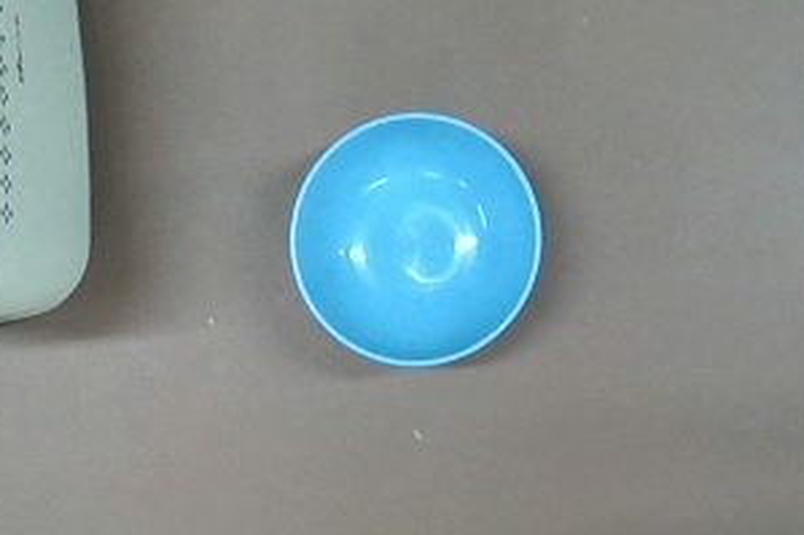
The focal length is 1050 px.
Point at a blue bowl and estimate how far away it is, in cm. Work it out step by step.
Location: (418, 219)
Edge pixels: (291, 239), (541, 239)
Size in the image = 541 − 291 = 250 px
True size ≈ 13.8 cm
Depth = focal length × true size / size in the image = 1050 × 13.8 / 250 = 58.0 cm
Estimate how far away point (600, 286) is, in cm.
61.1
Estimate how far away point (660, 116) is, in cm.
59.9
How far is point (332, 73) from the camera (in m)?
0.604
